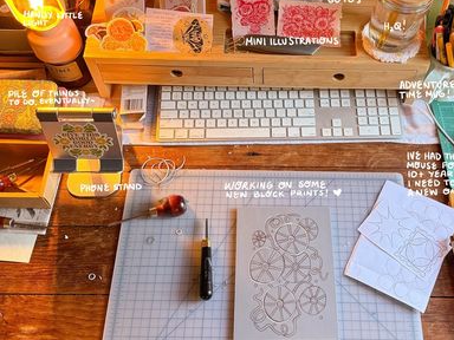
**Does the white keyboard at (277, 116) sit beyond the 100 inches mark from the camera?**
No

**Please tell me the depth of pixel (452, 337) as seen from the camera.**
136.6 centimeters or so.

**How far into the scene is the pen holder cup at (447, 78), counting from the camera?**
Roughly 150.6 centimeters from the viewpoint.

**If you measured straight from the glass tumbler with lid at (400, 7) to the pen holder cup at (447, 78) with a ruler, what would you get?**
approx 15.9 centimeters

